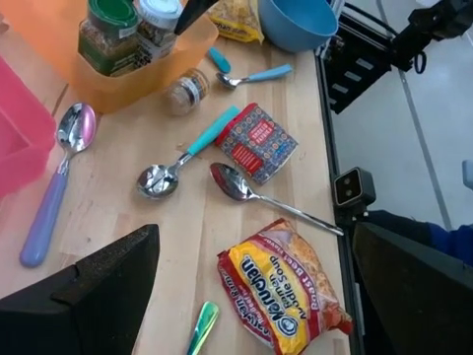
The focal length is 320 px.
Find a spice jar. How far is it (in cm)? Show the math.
Location: (106, 42)
Edge pixels: (79, 36), (136, 38)
Size in the image = sqrt((136 - 79)^2 + (38 - 36)^2) = 57 px
Actual size: about 5.3 cm
Depth = focal length * actual size / size in the image = 320 * 5.3 / 57 = 29.8 cm
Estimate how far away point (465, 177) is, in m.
0.785
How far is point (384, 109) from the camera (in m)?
2.392
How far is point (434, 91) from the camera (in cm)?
294.4
